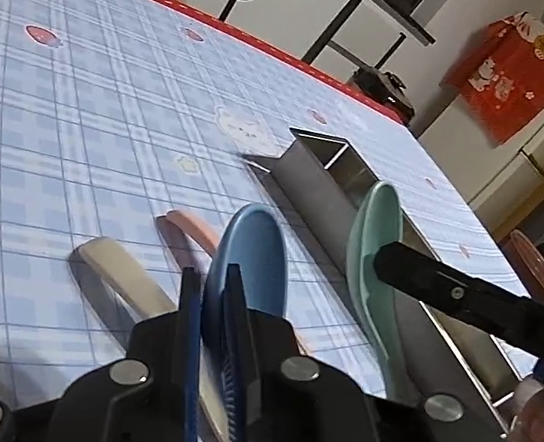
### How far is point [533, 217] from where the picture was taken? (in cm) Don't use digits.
Two hundred twenty-six centimetres.

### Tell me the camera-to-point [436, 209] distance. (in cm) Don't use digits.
Sixty-five centimetres.

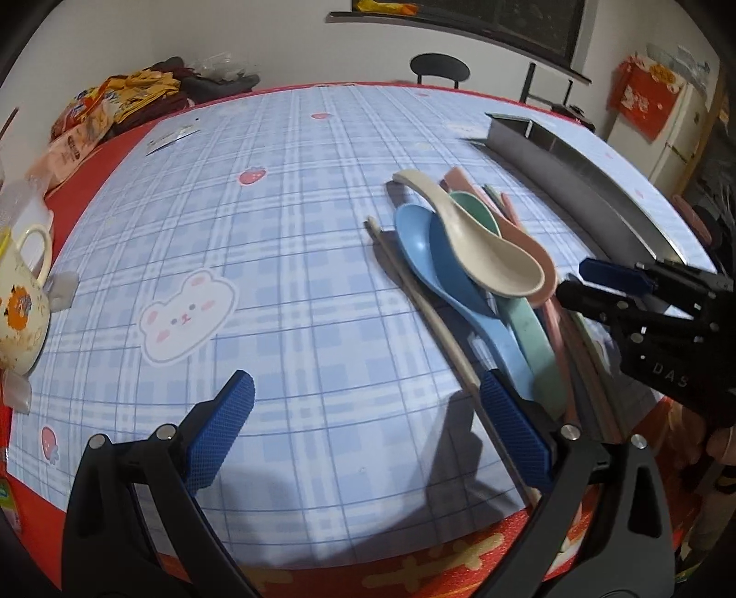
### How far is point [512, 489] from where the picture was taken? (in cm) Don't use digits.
Nine centimetres.

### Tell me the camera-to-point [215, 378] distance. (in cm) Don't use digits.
Twelve centimetres.

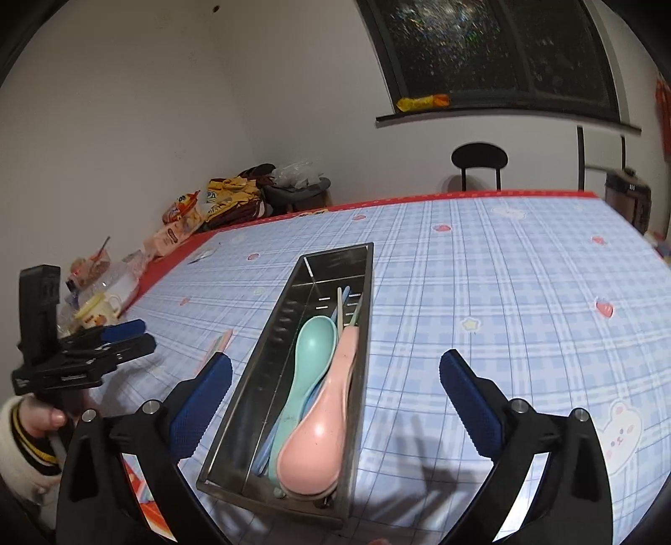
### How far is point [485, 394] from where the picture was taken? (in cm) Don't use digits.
Seven centimetres.

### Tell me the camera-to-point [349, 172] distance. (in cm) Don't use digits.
One hundred twenty-seven centimetres.

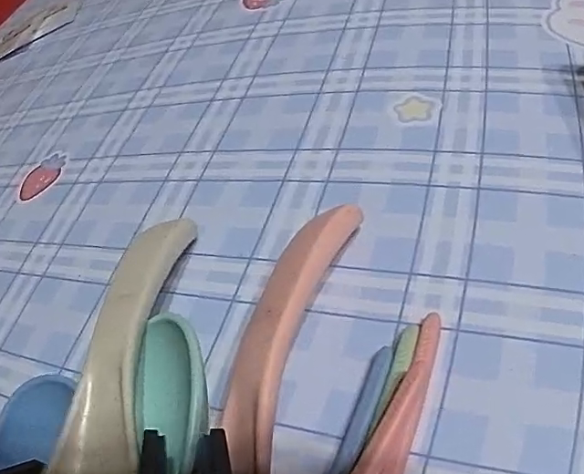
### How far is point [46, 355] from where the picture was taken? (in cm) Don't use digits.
Eighteen centimetres.

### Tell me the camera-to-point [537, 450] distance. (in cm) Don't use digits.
Twelve centimetres.

